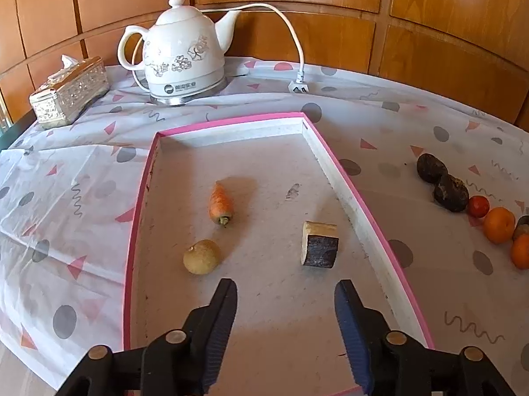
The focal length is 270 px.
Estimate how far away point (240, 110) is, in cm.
35.3
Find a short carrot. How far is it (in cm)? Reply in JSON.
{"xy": [219, 203], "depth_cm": 22.9}
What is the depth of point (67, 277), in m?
0.188
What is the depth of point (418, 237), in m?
0.241
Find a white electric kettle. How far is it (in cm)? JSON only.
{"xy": [185, 49], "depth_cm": 35.6}
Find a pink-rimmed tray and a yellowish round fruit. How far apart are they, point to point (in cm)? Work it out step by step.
Pink-rimmed tray: pixel (285, 359), depth ≈ 16.1 cm
Yellowish round fruit: pixel (202, 258), depth ≈ 18.9 cm
Gap in the image plane ≈ 8.8 cm
Depth gap = 18.9 − 16.1 = 2.8 cm
Straight-line distance = √(gap in the image plane² + depth gap²) = √(8.8² + 2.8²) = 9.2 cm
